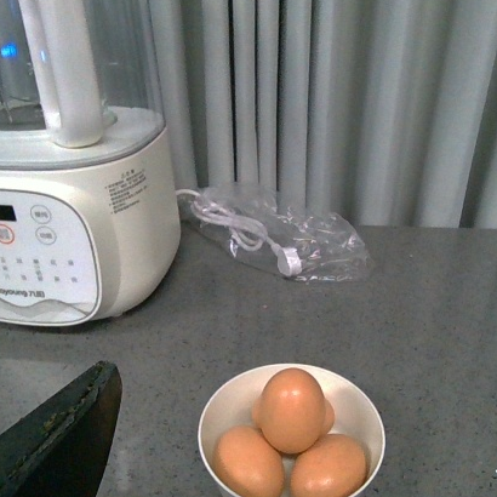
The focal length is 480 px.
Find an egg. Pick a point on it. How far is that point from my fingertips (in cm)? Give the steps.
Where the fingertips would meet: pixel (306, 378), depth ≈ 10.0 cm
Egg: pixel (292, 409), depth ≈ 29.2 cm
Forward = object depth − fingertip depth = 29.2 − 10.0 = 19.2 cm
Right of the fingertips ≈ 0.7 cm
Down from the fingertips ≈ 6.2 cm
Total distance = √(forward² + right² + down²) = √(19.2² + 0.7² + 6.2²) = 20.2 cm
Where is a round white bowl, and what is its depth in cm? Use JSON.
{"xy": [355, 401], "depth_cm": 33.6}
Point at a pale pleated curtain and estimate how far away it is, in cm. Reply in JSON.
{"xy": [426, 93], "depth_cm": 61.2}
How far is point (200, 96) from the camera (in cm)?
61.2
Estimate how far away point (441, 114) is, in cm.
61.6
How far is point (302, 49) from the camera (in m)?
0.553
